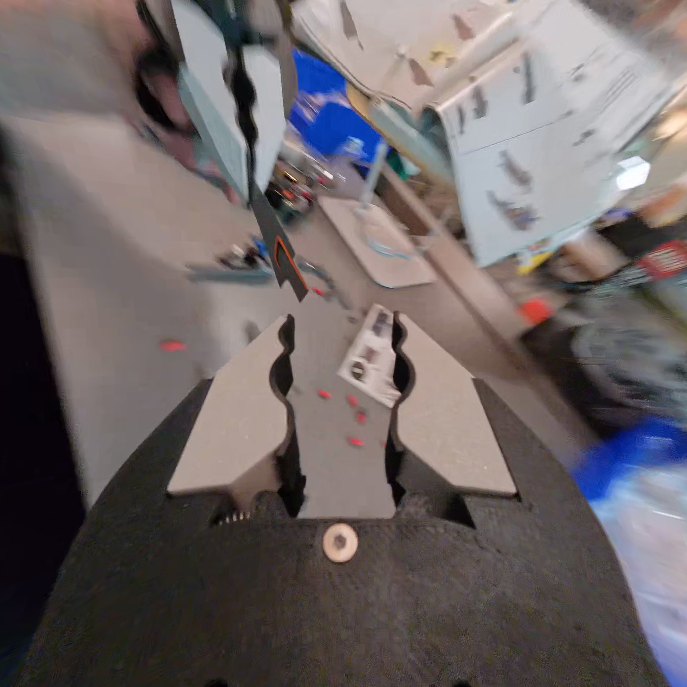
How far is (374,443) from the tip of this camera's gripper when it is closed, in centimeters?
19.6

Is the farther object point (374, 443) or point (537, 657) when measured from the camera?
point (374, 443)

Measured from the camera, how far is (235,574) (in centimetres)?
4.5

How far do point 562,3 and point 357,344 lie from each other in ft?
1.817

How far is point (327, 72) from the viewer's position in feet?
2.354

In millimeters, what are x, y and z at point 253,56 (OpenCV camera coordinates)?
(-55, -175, 175)

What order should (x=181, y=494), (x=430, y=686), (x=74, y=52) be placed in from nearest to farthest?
(x=430, y=686) → (x=181, y=494) → (x=74, y=52)

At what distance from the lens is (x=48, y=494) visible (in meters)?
0.266

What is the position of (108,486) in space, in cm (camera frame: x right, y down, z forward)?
(-5.0, 3.0, 6.2)

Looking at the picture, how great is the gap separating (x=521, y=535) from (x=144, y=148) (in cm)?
55.9

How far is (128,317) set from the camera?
0.265 m

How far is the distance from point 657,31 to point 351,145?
22.908 feet

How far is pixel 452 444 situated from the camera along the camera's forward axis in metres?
0.071

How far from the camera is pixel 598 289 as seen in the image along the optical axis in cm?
46.4

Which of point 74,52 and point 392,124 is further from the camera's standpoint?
point 392,124

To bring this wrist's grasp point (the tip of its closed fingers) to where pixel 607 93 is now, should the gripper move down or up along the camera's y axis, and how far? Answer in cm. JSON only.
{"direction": "up", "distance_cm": 32.6}

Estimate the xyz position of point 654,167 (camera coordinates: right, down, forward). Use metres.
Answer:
(4.880, -2.759, 4.521)

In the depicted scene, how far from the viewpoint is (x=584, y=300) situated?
479mm

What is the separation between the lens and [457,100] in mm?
341

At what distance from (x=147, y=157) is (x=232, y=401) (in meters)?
0.476

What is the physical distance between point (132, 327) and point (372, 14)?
530 millimetres

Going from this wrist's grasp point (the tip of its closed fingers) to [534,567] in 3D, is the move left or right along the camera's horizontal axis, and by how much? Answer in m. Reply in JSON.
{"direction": "right", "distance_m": 0.032}

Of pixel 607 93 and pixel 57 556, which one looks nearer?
pixel 57 556

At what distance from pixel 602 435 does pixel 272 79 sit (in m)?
0.649

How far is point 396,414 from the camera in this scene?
80 millimetres

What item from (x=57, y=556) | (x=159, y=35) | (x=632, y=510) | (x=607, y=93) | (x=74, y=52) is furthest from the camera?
(x=607, y=93)

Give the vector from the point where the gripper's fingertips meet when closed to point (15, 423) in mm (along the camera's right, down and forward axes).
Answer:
(-309, 90, 119)
